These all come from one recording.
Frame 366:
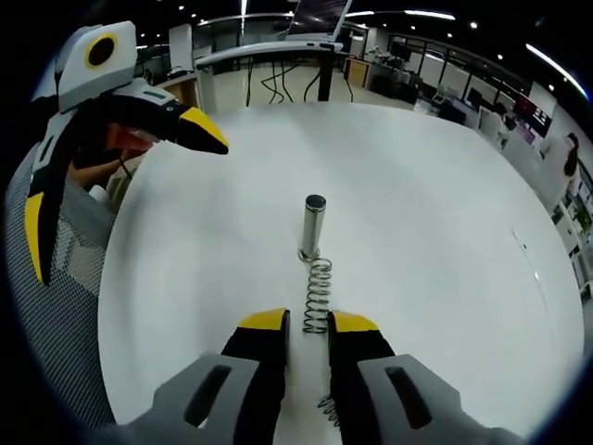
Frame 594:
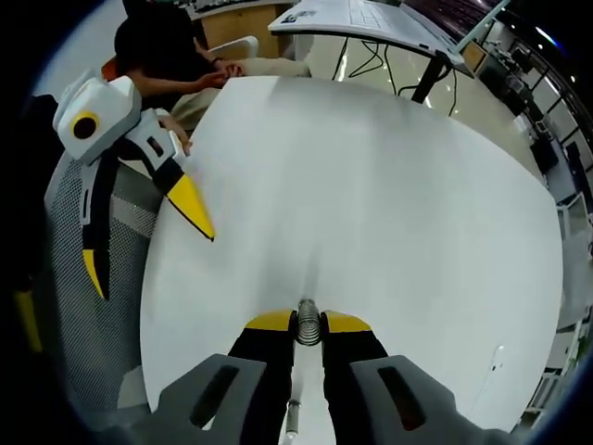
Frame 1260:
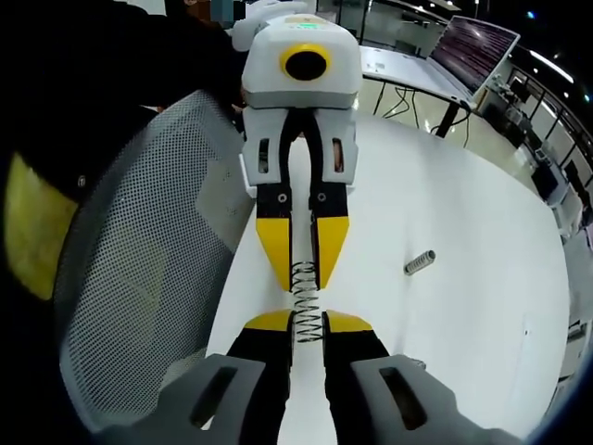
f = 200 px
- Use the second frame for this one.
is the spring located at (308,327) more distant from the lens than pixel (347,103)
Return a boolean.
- False
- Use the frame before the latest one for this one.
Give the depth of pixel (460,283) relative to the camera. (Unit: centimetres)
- About 19.3 cm.
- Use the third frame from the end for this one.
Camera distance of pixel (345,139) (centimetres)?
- That's 27.6 cm.
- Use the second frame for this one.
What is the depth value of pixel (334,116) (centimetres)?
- It's 26.0 cm away.
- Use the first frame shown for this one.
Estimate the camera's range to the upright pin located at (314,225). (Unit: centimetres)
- Around 11.8 cm.
